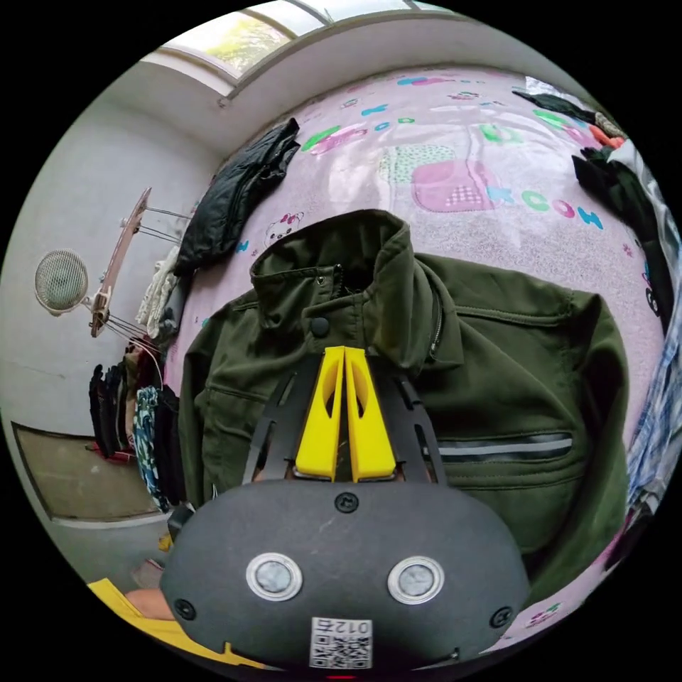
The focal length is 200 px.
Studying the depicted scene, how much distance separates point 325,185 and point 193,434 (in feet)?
1.692

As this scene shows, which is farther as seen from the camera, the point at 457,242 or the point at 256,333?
the point at 256,333

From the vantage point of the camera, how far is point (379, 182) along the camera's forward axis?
234mm

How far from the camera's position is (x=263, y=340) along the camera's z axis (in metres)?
0.244

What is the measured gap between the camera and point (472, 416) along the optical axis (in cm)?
12.7

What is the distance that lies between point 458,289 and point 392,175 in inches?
8.74

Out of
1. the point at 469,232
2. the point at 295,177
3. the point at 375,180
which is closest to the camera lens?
the point at 469,232

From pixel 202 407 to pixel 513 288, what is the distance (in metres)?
0.442

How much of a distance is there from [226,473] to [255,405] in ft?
0.498

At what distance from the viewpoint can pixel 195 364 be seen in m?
0.289

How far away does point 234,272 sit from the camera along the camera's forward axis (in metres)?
0.377

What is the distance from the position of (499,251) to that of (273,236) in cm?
35.9

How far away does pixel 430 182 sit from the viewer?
0.195 metres

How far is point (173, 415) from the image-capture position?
0.394m

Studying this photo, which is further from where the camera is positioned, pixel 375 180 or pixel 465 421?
pixel 375 180

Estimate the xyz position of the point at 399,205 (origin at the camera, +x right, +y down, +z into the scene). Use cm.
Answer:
(7.5, -18.3, 21.2)

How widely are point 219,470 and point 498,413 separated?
0.388 meters

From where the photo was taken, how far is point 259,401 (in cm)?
23.6

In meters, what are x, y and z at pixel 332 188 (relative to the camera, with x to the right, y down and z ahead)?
(-0.017, -0.276, 0.280)

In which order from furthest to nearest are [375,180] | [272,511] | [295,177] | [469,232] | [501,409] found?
[295,177] → [375,180] → [469,232] → [501,409] → [272,511]

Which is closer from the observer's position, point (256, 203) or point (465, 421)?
point (465, 421)

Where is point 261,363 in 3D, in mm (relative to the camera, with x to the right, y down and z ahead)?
(-101, 20, 235)

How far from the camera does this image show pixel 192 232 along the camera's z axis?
0.403 meters
